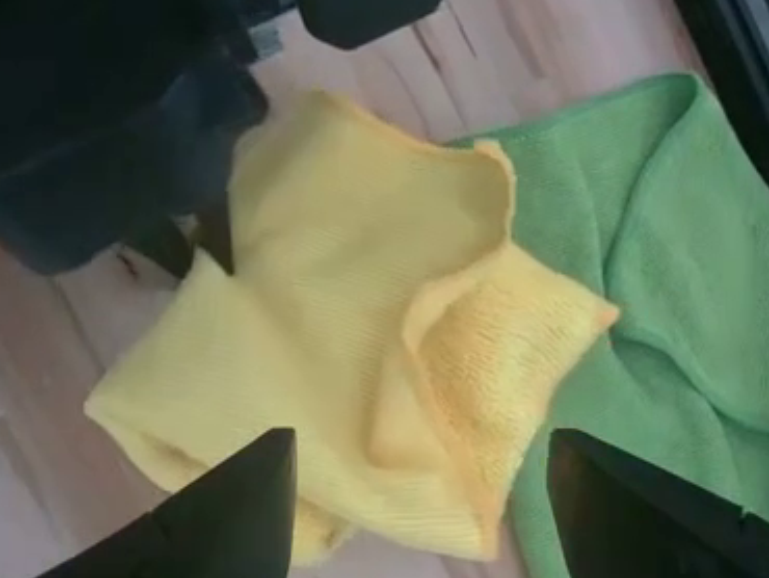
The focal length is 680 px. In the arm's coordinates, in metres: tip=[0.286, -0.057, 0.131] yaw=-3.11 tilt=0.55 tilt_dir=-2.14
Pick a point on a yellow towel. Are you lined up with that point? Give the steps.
Yellow towel: at (391, 335)
Where the gripper would land: (262, 421)
Gap right in the picture ~ 0.036 m
Gap up in the picture ~ 0.030 m
Picture right, in the arm's axes = (cos(yaw), sin(yaw)) = (cos(-3.11), sin(-3.11)) = (-1.000, -0.032)
Picture up, in the arm's axes = (-sin(yaw), cos(yaw)) = (0.032, -1.000)
Move = gap right * picture right + gap up * picture up = 0.036 * (-1.000, -0.032) + 0.030 * (0.032, -1.000) = (-0.035, -0.031) m
Goal = tip + move = (0.286, -0.057) + (-0.035, -0.031) = (0.251, -0.088) m
Length of the move = sqrt((-0.035)**2 + (-0.031)**2) = 0.047 m
Lined up (within 0.02 m)? 0.047 >= 0.02, so no
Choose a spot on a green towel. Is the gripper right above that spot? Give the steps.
Green towel: at (728, 383)
Where the gripper would land: (262, 421)
Gap right in the picture ~ 0.218 m
Gap up in the picture ~ 0.015 m
Picture right, in the arm's axes = (cos(yaw), sin(yaw)) = (cos(-3.11), sin(-3.11)) = (-1.000, -0.032)
Picture up, in the arm's axes = (-sin(yaw), cos(yaw)) = (0.032, -1.000)
Move = gap right * picture right + gap up * picture up = 0.218 * (-1.000, -0.032) + 0.015 * (0.032, -1.000) = (-0.218, -0.022) m
Goal = tip + move = (0.286, -0.057) + (-0.218, -0.022) = (0.068, -0.079) m
Length of the move = sqrt((-0.218)**2 + (-0.022)**2) = 0.219 m
Lined up (within 0.02 m)? 0.219 >= 0.02, so no
